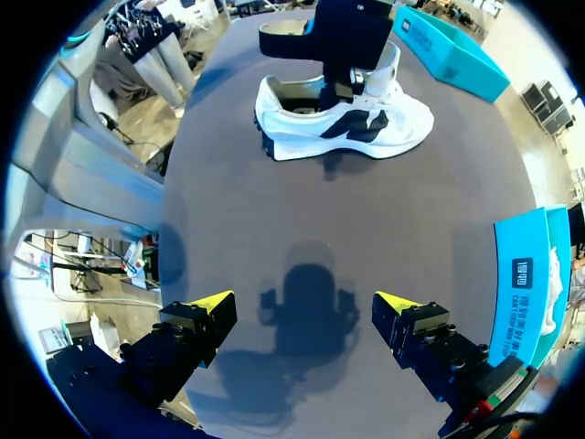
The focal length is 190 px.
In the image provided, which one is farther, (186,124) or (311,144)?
(186,124)

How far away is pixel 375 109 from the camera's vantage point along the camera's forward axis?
20.5cm

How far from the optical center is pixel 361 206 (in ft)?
0.872

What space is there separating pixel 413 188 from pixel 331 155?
0.465 feet

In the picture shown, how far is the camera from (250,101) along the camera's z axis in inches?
12.26

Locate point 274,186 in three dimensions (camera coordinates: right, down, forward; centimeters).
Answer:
(-4.5, -5.7, 27.6)

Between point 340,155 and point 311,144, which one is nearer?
point 311,144

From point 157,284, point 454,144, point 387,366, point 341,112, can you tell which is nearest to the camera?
point 341,112

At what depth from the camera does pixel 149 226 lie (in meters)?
0.577

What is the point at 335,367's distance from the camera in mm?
226

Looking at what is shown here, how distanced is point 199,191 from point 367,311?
318mm

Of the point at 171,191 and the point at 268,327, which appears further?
the point at 171,191

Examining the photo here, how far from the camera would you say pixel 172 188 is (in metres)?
0.285

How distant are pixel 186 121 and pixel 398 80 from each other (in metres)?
0.488

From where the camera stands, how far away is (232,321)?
0.330 feet

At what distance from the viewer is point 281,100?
22.5 centimetres

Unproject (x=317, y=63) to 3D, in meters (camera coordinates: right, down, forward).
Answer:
(0.029, -0.372, 0.328)

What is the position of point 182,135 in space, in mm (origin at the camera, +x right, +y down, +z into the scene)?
(-253, -184, 306)

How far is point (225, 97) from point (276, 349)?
1.569 feet

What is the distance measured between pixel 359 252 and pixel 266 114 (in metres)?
0.216

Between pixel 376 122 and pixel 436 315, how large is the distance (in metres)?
0.243

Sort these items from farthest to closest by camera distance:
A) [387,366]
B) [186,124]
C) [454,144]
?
[186,124]
[454,144]
[387,366]

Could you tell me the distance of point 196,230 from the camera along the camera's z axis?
27.0 centimetres
